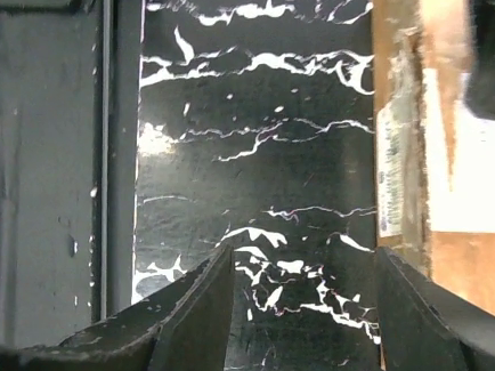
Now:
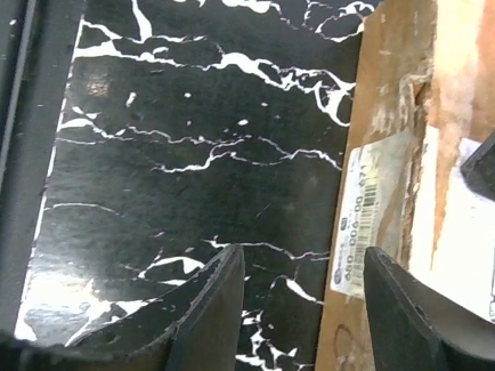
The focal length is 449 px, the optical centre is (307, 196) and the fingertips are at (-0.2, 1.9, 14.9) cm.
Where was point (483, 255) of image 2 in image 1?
out of view
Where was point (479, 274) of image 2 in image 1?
out of view
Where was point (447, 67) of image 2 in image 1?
[435, 15]
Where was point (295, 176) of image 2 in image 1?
[332, 145]
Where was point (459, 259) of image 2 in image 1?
[477, 179]
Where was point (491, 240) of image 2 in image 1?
out of view
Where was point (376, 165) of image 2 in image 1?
[395, 117]
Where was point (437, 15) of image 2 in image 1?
out of view
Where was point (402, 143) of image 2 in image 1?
[407, 89]
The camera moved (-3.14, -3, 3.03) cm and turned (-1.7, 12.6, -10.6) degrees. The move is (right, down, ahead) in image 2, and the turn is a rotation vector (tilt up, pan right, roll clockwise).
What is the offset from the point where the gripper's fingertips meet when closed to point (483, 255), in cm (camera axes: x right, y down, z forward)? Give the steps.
Same point in image 1: out of view, so can't triangulate
Depth by eye ≈ 18.9 cm
Right of the camera = (x − centre x) × depth ÷ focal length = (483 − 307) × 18.9 ÷ 449 = 7.4 cm
Down from the camera = (y − centre y) × depth ÷ focal length = (255 − 196) × 18.9 ÷ 449 = 2.5 cm
From the fingertips = (right, down, depth) − fingertips = (7.4, 2.5, 18.9) − (-0.2, 1.9, 14.9) = (7.6, 0.6, 4.0) cm
Between the fingers? no
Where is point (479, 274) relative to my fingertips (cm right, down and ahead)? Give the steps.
Same point in image 1: out of view, so can't triangulate
Depth by eye ≈ 18.8 cm
Right of the camera = (x − centre x) × depth ÷ focal length = (479 − 307) × 18.8 ÷ 449 = 7.2 cm
Down from the camera = (y − centre y) × depth ÷ focal length = (274 − 196) × 18.8 ÷ 449 = 3.3 cm
From the fingertips = (right, down, depth) − fingertips = (7.2, 3.3, 18.8) − (-0.2, 1.9, 14.9) = (7.4, 1.4, 3.9) cm
Between the fingers? no
